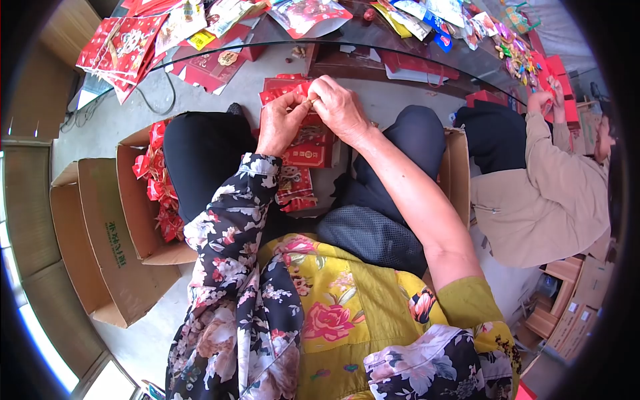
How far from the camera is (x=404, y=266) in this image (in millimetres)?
320

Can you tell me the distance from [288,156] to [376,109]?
1.614ft

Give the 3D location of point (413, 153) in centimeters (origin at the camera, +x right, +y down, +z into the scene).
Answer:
(17.0, -6.4, 30.8)

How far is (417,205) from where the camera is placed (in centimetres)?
28.0

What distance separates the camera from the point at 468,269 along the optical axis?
198mm

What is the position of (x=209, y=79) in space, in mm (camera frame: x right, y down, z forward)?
(-425, -474, 691)

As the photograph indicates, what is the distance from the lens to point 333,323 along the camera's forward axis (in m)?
0.209

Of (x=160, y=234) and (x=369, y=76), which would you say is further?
(x=369, y=76)

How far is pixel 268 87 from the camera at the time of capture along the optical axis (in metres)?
0.529

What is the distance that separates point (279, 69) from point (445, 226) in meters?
0.794

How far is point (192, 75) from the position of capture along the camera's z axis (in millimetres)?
674

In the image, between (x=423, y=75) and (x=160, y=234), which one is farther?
(x=423, y=75)

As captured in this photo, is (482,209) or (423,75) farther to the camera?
(423,75)

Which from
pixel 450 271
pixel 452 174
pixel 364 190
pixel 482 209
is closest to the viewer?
pixel 450 271

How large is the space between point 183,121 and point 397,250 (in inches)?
16.13

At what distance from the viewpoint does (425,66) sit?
545 mm

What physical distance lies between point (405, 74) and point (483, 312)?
0.819m

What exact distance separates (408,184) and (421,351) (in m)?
0.232

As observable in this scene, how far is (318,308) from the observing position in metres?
0.221

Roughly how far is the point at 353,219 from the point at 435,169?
173mm

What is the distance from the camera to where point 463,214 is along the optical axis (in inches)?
22.65

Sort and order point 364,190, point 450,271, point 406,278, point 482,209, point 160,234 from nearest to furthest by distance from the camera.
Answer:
point 450,271 < point 406,278 < point 364,190 < point 482,209 < point 160,234

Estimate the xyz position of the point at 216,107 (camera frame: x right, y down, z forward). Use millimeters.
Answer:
(-380, -338, 709)
